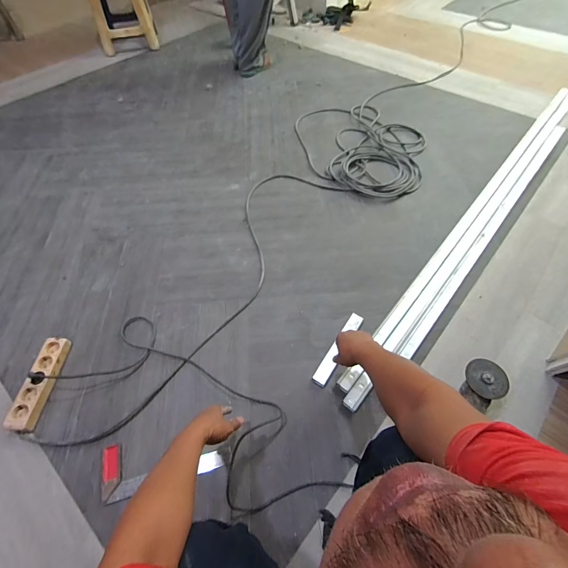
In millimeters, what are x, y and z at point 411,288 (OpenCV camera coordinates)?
(422, 15, 1028)

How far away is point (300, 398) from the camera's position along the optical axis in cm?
85.4

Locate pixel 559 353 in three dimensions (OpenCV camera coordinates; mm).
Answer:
(791, 200, 893)

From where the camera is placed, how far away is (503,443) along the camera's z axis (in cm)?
30.0

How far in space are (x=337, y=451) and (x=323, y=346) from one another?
0.28m

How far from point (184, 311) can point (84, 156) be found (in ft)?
3.98

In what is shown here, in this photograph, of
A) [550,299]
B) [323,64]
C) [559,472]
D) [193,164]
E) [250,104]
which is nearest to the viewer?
[559,472]

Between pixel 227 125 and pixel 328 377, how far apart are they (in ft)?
4.74

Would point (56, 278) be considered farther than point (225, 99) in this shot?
No

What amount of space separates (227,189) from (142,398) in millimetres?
924

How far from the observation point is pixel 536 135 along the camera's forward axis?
1539mm

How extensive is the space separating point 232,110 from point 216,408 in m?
1.69

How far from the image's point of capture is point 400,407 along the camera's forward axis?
1.506 feet

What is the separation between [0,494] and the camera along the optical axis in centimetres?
76.2

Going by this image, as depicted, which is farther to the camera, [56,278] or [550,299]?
[56,278]

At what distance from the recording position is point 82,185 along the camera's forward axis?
1477mm

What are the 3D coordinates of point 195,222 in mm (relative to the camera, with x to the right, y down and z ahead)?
(-362, -253, 1279)

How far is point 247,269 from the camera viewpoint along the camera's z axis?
3.658 feet

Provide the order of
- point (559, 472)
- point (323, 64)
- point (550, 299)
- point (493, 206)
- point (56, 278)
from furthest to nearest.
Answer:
point (323, 64)
point (493, 206)
point (56, 278)
point (550, 299)
point (559, 472)

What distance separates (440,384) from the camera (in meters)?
0.44

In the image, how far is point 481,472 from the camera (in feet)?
0.96

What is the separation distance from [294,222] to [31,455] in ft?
3.51

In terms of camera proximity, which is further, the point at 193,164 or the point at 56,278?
the point at 193,164
